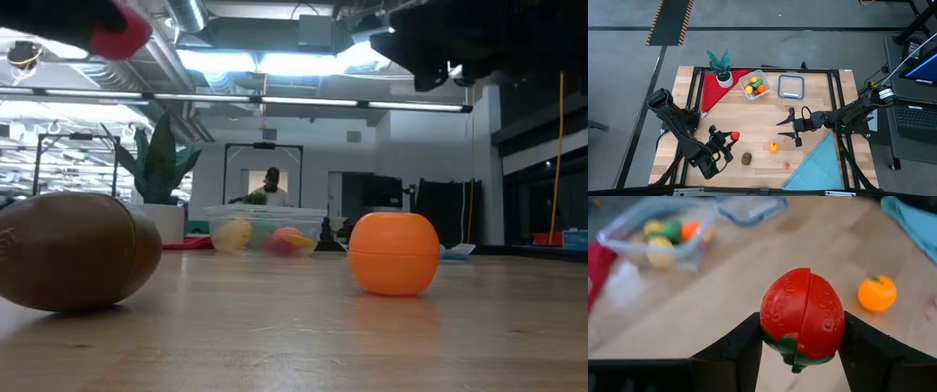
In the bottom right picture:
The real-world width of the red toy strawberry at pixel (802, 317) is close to 4.0 centimeters.
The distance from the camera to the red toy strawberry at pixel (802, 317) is 7.9 centimeters.
